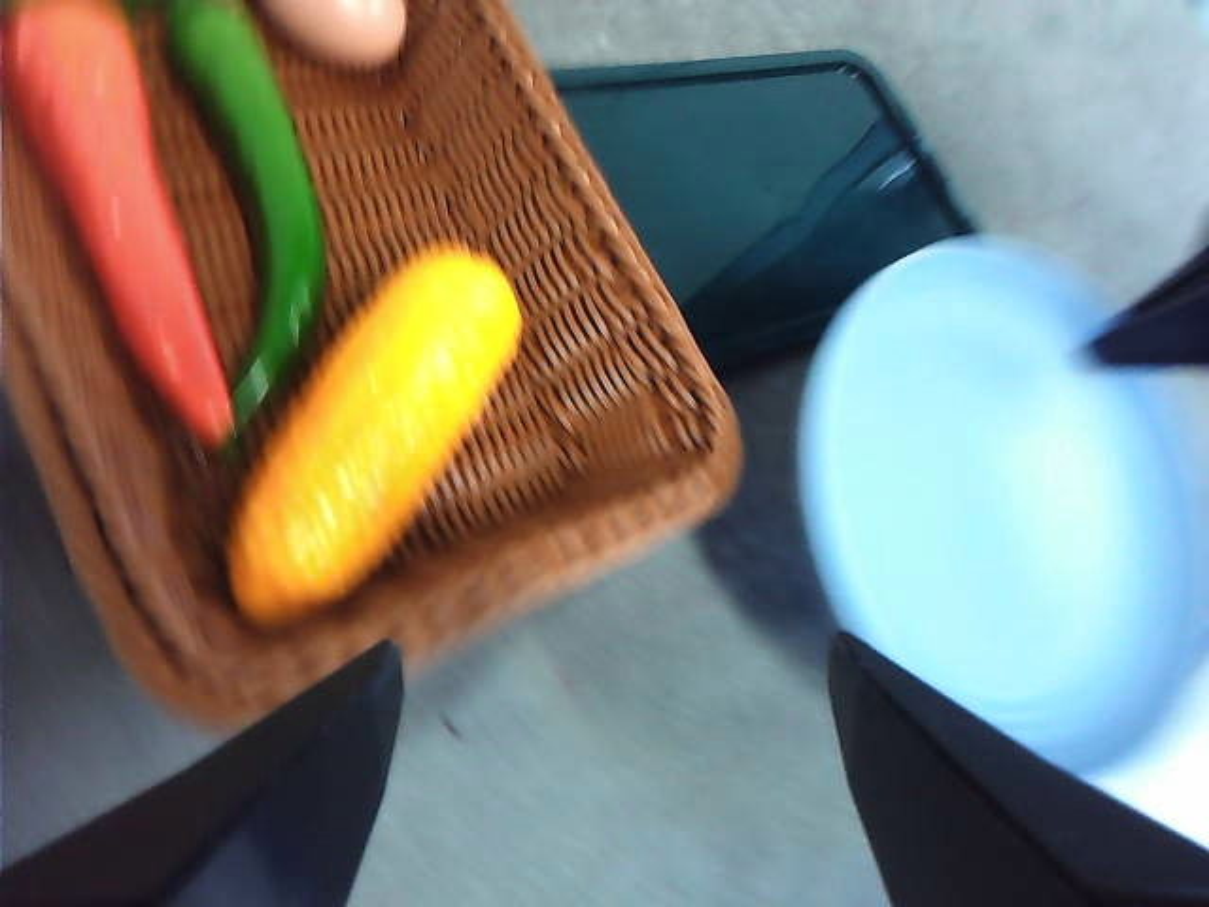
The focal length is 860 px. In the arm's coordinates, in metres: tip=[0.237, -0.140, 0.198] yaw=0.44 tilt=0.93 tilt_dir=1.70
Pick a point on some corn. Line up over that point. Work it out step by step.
Corn: pixel (397, 392)
Going straight down, the gripper lands at: (406, 815)
Offset right in the picture: about -0.027 m
Offset up in the picture: about 0.110 m
Picture right, in the arm's axes = (cos(yaw), sin(yaw)) = (cos(0.44), sin(0.44)) = (0.905, 0.426)
Picture up, in the arm's axes = (-sin(yaw), cos(yaw)) = (-0.426, 0.905)
Move = offset right * picture right + offset up * picture up = -0.027 * (0.905, 0.426) + 0.110 * (-0.426, 0.905) = (-0.071, 0.088) m
Goal = tip + move = (0.237, -0.140) + (-0.071, 0.088) = (0.166, -0.052) m
Distance to move = sqrt((-0.071)^2 + 0.088^2) = 0.113 m
Lined up already (within 0.02 m)? 0.113 >= 0.02, so no
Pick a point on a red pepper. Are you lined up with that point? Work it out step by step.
Red pepper: pixel (72, 80)
Going straight down, the gripper lands at: (406, 815)
Offset right in the picture: about -0.135 m
Offset up in the picture: about 0.191 m
Picture right, in the arm's axes = (cos(yaw), sin(yaw)) = (cos(0.44), sin(0.44)) = (0.905, 0.426)
Picture up, in the arm's axes = (-sin(yaw), cos(yaw)) = (-0.426, 0.905)
Move = offset right * picture right + offset up * picture up = -0.135 * (0.905, 0.426) + 0.191 * (-0.426, 0.905) = (-0.204, 0.115) m
Goal = tip + move = (0.237, -0.140) + (-0.204, 0.115) = (0.033, -0.025) m
Distance to move = sqrt((-0.204)^2 + 0.115^2) = 0.234 m
Lined up (within 0.02 m)? 0.234 >= 0.02, so no
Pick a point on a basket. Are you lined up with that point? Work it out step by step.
Basket: pixel (601, 452)
Going straight down, the gripper lands at: (406, 815)
Offset right in the picture: about 0.053 m
Offset up in the picture: about 0.125 m
Picture right, in the arm's axes = (cos(yaw), sin(yaw)) = (cos(0.44), sin(0.44)) = (0.905, 0.426)
Picture up, in the arm's axes = (-sin(yaw), cos(yaw)) = (-0.426, 0.905)
Move = offset right * picture right + offset up * picture up = 0.053 * (0.905, 0.426) + 0.125 * (-0.426, 0.905) = (-0.005, 0.136) m
Goal = tip + move = (0.237, -0.140) + (-0.005, 0.136) = (0.232, -0.004) m
Distance to move = sqrt((-0.005)^2 + 0.136^2) = 0.136 m
Lined up (within 0.02 m)? 0.136 >= 0.02, so no
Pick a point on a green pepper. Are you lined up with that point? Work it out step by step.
Green pepper: pixel (216, 46)
Going straight down, the gripper lands at: (406, 815)
Offset right in the picture: about -0.103 m
Offset up in the picture: about 0.233 m
Picture right, in the arm's axes = (cos(yaw), sin(yaw)) = (cos(0.44), sin(0.44)) = (0.905, 0.426)
Picture up, in the arm's axes = (-sin(yaw), cos(yaw)) = (-0.426, 0.905)
Move = offset right * picture right + offset up * picture up = -0.103 * (0.905, 0.426) + 0.233 * (-0.426, 0.905) = (-0.192, 0.167) m
Goal = tip + move = (0.237, -0.140) + (-0.192, 0.167) = (0.045, 0.027) m
Distance to move = sqrt((-0.192)^2 + 0.167^2) = 0.254 m
Lined up (within 0.02 m)? 0.254 >= 0.02, so no
